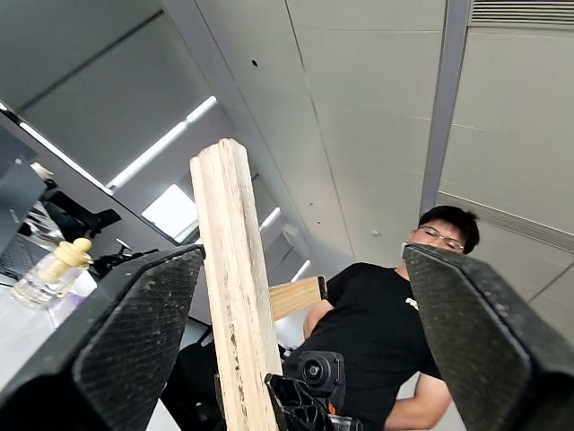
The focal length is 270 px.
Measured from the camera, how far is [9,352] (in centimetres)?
46.7

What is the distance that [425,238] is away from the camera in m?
0.97

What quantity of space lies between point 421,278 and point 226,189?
11.0 cm

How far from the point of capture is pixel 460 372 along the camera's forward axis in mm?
68

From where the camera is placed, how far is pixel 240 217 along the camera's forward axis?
0.484 feet

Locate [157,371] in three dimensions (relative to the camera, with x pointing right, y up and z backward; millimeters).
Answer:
(-37, -36, -72)

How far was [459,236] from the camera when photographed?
95.7cm

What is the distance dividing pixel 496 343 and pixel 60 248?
86.5cm

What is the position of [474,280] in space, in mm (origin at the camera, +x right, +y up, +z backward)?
(42, -11, -64)

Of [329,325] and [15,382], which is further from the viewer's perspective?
[329,325]

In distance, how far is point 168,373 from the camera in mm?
78

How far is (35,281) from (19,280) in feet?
0.33

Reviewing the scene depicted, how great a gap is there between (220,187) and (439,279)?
0.395 feet

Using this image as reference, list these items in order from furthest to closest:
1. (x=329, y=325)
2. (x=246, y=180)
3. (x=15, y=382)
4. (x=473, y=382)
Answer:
(x=329, y=325) > (x=246, y=180) > (x=473, y=382) > (x=15, y=382)

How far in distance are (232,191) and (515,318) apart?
5.16 inches

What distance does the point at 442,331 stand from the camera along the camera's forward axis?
0.252ft

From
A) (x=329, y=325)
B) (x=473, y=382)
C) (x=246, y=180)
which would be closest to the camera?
(x=473, y=382)

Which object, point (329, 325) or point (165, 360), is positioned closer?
point (165, 360)

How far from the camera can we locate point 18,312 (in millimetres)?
583

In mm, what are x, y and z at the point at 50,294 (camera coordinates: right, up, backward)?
(-594, -146, -655)

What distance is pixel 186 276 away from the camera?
9.0 cm

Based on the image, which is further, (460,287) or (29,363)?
(460,287)
